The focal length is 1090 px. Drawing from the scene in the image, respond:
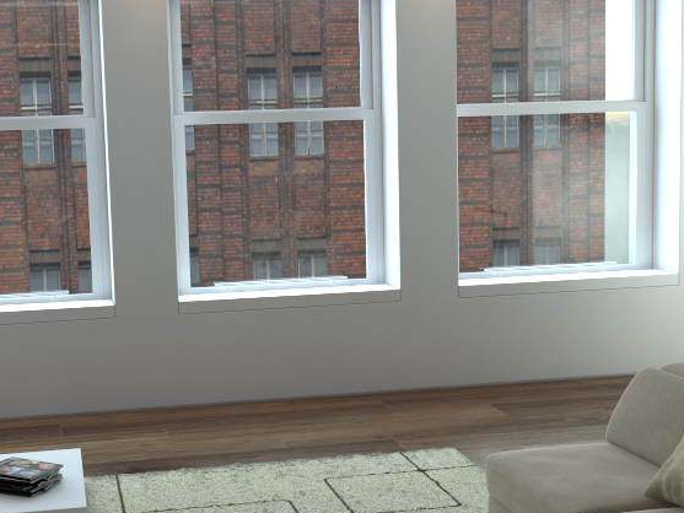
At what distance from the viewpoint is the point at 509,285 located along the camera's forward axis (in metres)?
7.31

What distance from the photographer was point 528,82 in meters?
7.61

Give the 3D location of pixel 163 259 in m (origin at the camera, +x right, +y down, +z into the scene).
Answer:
(-1.11, 0.02, 6.70)

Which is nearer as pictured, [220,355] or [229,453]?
[229,453]

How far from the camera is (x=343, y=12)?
7230 mm

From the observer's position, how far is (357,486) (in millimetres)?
5153

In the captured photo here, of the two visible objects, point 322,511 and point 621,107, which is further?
point 621,107

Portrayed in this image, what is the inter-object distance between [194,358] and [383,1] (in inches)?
103

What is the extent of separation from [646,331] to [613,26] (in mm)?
2111

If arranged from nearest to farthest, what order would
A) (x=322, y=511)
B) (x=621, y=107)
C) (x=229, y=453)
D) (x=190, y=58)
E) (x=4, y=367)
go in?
(x=322, y=511)
(x=229, y=453)
(x=4, y=367)
(x=190, y=58)
(x=621, y=107)

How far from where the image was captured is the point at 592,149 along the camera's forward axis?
7.75 meters

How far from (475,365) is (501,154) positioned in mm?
1456

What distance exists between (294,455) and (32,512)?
5.70 ft

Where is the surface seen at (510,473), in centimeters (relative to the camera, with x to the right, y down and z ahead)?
(64, 83, 423)

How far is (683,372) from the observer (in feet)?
14.6

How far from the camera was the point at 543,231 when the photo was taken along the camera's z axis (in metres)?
7.71

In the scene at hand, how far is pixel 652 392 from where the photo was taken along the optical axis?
4396 millimetres

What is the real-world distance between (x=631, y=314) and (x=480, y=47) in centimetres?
207

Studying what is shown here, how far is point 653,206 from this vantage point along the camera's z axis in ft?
25.9

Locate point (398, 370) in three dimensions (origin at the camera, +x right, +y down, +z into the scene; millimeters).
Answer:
(364, 742, 7172)

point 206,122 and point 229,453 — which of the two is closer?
point 229,453

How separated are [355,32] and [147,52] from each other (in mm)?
1469

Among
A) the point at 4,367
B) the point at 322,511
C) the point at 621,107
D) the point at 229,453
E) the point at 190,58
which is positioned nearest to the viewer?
the point at 322,511
